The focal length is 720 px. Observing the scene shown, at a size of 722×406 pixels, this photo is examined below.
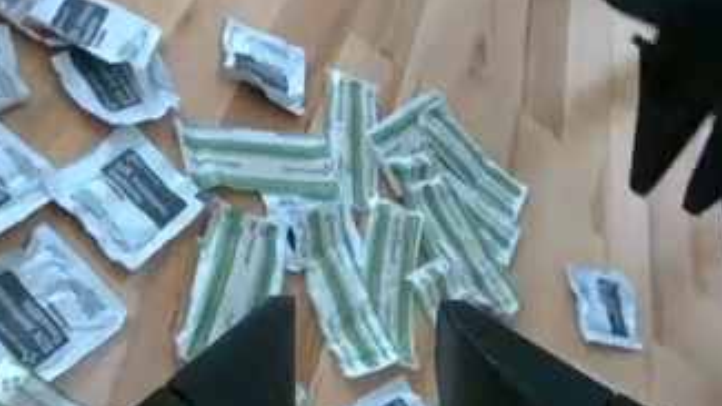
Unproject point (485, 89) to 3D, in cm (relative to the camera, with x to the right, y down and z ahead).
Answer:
(8.4, -7.7, 50.3)

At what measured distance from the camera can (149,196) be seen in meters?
0.307

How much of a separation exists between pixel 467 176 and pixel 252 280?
0.575ft

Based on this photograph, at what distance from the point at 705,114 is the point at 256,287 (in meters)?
0.228

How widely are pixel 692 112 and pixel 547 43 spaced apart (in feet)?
0.805

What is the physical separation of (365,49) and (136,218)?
0.669 feet

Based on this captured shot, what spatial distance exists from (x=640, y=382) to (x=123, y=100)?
1.122ft

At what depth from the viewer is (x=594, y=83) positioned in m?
0.598

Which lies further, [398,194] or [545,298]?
[545,298]

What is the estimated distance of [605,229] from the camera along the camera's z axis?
0.504 metres

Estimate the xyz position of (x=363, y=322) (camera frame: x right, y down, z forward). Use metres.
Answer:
(0.000, 0.057, 0.341)

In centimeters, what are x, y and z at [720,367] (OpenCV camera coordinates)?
(24.5, 11.3, 50.7)

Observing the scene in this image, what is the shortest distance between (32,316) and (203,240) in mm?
81

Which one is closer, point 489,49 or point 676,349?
point 676,349

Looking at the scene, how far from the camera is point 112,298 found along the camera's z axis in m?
0.276

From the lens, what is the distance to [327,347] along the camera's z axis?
0.325 meters

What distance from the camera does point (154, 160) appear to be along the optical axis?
0.317m

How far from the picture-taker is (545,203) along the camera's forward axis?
1.569ft

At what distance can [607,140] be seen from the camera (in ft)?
1.854

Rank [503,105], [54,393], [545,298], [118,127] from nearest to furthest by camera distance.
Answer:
[54,393] < [118,127] < [545,298] < [503,105]

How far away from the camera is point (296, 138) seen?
1.223ft

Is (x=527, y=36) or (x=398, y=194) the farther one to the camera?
(x=527, y=36)

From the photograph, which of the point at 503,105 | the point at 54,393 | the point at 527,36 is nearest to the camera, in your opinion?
the point at 54,393
